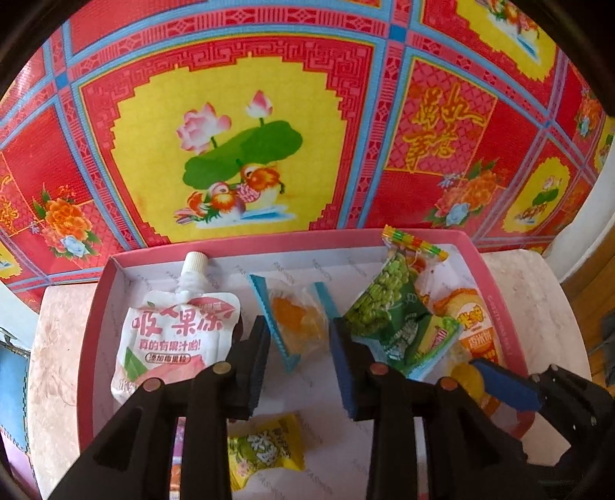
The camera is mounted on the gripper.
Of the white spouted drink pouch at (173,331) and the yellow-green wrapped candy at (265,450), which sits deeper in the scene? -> the white spouted drink pouch
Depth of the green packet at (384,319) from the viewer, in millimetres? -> 113 mm
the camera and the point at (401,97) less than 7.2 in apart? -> yes
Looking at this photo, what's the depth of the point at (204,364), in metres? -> 0.093 m
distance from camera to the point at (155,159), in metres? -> 0.088 m
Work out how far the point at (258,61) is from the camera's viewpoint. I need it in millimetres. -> 64 mm
